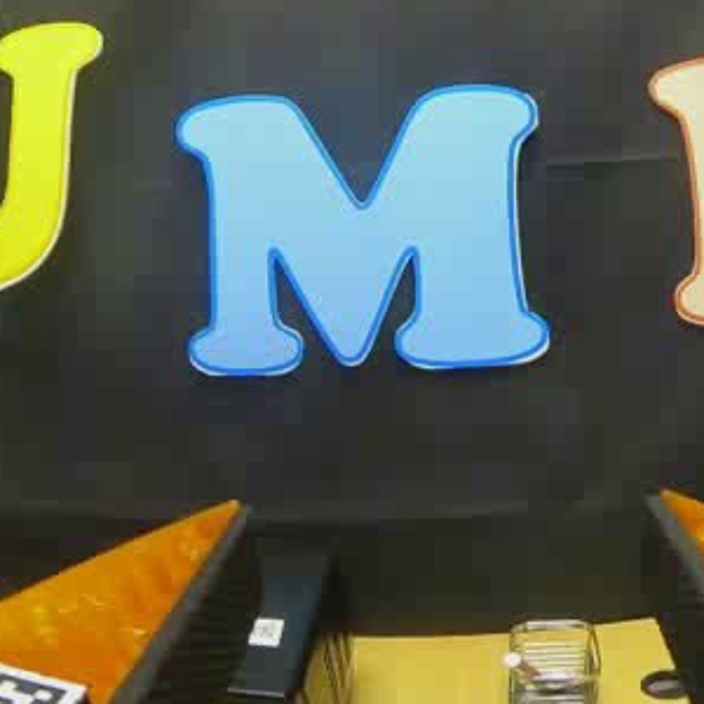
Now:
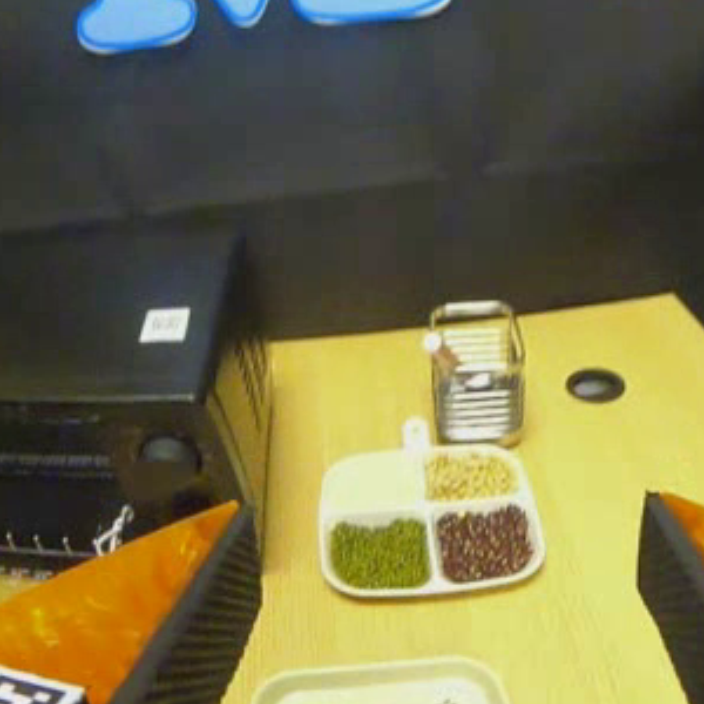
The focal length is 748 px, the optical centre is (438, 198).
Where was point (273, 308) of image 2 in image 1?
[361, 611]
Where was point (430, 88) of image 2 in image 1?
[524, 429]
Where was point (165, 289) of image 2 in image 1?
[262, 595]
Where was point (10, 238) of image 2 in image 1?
[110, 520]
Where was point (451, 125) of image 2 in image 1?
[544, 459]
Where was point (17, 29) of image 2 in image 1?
[132, 331]
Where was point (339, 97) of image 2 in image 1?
[435, 434]
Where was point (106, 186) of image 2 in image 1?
[208, 490]
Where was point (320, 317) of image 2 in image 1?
[405, 624]
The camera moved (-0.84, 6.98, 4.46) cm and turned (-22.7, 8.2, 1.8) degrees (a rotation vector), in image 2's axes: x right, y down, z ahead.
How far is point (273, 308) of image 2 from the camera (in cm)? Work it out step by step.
Same point in image 1: (361, 611)
Lens distortion: too large to triangulate
Depth ≈ 69.0 cm
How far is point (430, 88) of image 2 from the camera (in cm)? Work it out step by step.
Same point in image 1: (524, 429)
Lens distortion: too large to triangulate
Depth ≈ 62.2 cm
